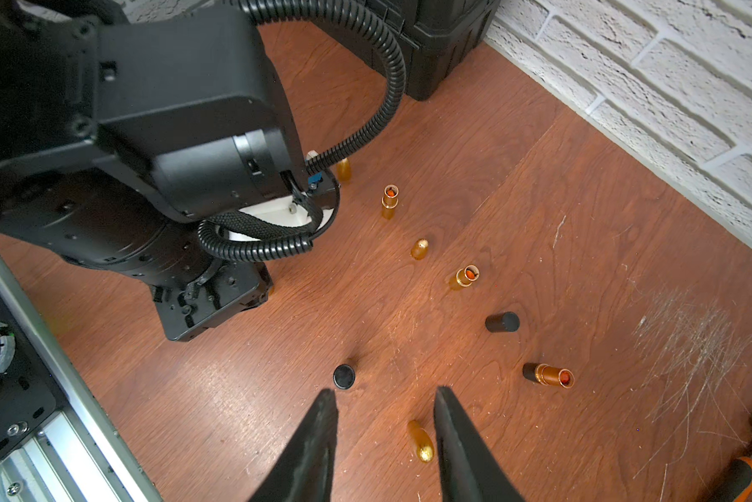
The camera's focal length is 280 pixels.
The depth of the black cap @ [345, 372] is 25.3 cm.
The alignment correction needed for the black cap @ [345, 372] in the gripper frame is 4.2 cm to the left and 12.0 cm down.
